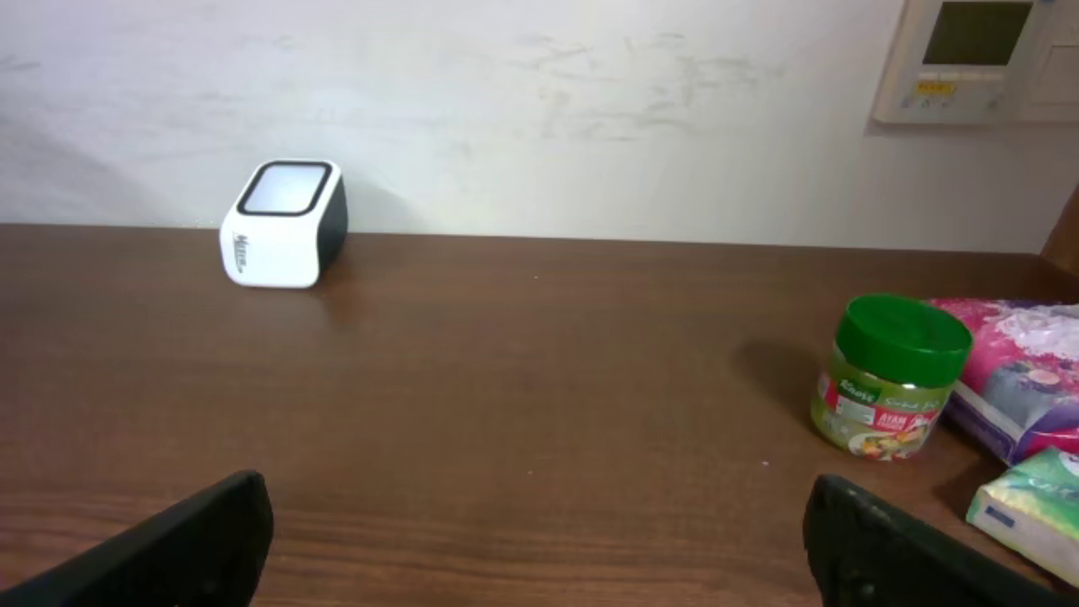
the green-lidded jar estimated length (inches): 3.9
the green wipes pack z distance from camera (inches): 10.6
